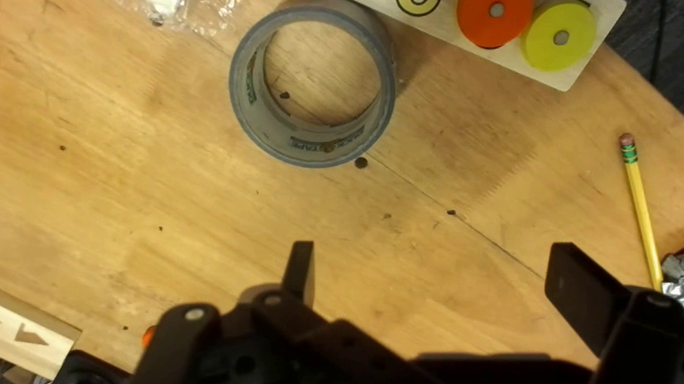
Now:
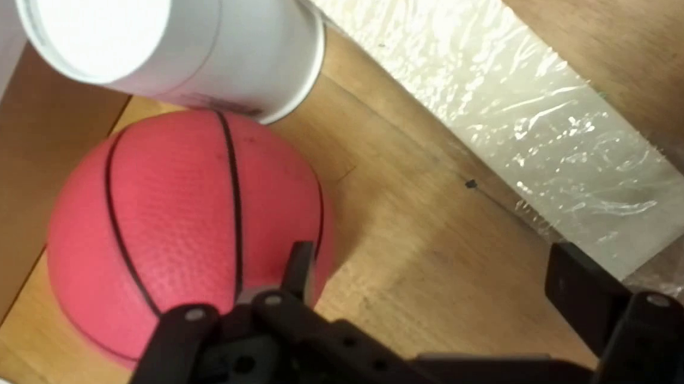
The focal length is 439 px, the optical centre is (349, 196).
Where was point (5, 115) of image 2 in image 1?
out of view
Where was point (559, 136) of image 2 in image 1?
out of view
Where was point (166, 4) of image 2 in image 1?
out of view
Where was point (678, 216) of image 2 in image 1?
out of view
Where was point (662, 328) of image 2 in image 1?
on the gripper
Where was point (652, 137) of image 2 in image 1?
out of view
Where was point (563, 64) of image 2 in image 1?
out of view
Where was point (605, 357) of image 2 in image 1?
on the gripper
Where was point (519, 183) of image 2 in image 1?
out of view
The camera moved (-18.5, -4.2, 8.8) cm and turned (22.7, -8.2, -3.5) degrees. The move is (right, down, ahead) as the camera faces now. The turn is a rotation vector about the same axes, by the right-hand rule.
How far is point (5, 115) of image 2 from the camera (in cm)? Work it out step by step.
Match in image 1: out of view, so can't triangulate
Depth ≈ 19.2 cm
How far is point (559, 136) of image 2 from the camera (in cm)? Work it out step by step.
Match in image 1: out of view, so can't triangulate
Depth ≈ 18.9 cm
